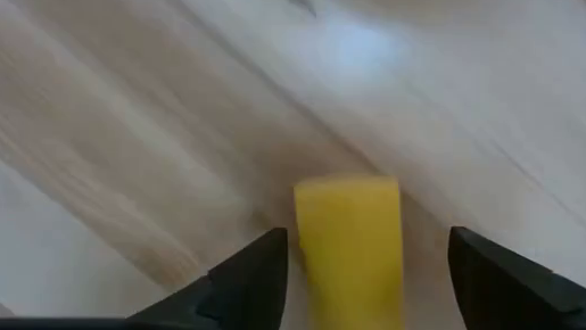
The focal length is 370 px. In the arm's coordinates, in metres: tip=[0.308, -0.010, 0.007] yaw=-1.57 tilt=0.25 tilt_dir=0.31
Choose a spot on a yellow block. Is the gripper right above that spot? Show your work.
Yellow block: at (346, 206)
Spot straight below the gripper: (366, 245)
Offset right in the image ≈ -0.006 m
Offset up in the image ≈ 0.014 m
Image right, in the arm's axes = (cos(yaw), sin(yaw)) = (cos(-1.57), sin(-1.57)) = (0.001, -1.000)
Image up, in the arm's axes = (-sin(yaw), cos(yaw)) = (1.000, 0.001)
Move = offset right × image right + offset up × image up = -0.006 × (0.001, -1.000) + 0.014 × (1.000, 0.001) = (0.014, 0.006) m
Target = tip + move = (0.308, -0.010) + (0.014, 0.006) = (0.322, -0.004) m
Distance to move = √(0.014² + 0.006²) = 0.015 m
Lined up (within 0.02 m)? 0.015 < 0.02, so yes
